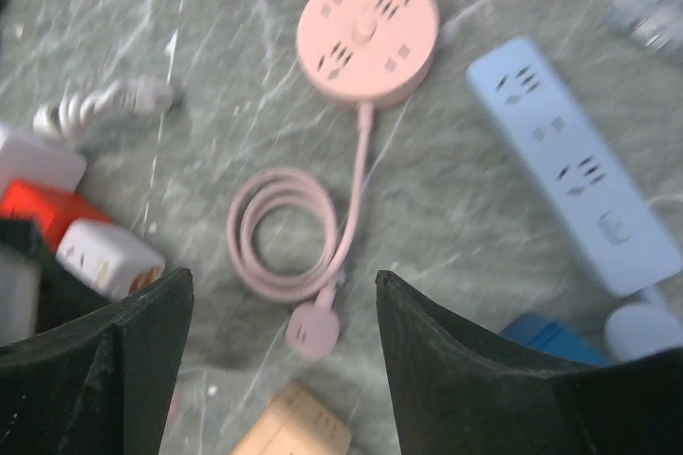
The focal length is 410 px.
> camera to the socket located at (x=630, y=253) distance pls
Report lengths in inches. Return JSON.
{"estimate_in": 9.5}
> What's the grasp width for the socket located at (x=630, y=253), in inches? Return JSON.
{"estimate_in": 1.9}
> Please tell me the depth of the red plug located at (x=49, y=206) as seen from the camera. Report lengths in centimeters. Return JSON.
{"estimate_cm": 30.2}
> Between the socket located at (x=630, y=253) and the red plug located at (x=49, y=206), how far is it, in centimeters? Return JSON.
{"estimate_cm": 38.7}
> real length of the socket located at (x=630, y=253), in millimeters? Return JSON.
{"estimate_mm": 173}
